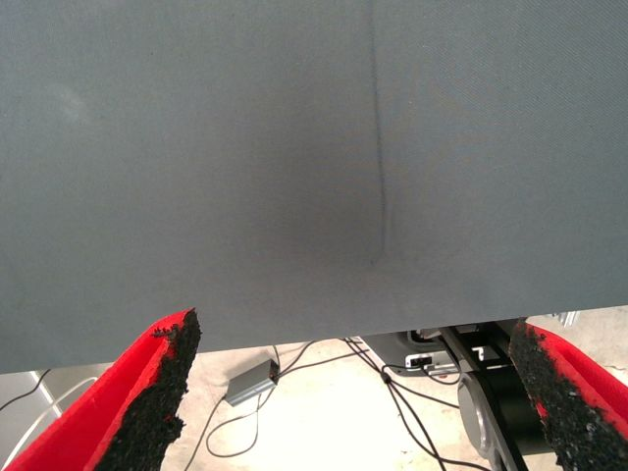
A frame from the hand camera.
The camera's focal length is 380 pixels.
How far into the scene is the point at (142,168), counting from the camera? 24.2cm
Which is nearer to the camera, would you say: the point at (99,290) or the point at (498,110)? the point at (498,110)
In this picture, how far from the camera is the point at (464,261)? 28.1cm
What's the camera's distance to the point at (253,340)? 30.9cm
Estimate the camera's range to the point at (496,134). 23.9cm
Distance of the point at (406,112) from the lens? 23.1cm
